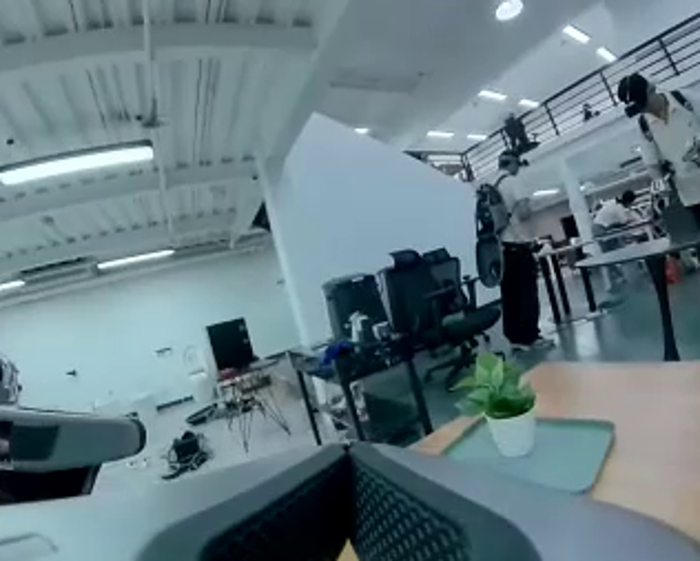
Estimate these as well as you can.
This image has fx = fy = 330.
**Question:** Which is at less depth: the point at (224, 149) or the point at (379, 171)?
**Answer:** Looks like the point at (224, 149).

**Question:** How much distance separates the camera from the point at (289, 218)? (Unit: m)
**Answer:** Approximately 3.36 m.

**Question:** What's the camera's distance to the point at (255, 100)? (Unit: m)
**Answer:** 2.51 m, roughly.

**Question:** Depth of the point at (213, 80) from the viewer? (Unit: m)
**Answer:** 2.11 m from the camera.

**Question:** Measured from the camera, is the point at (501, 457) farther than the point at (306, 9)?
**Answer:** nope

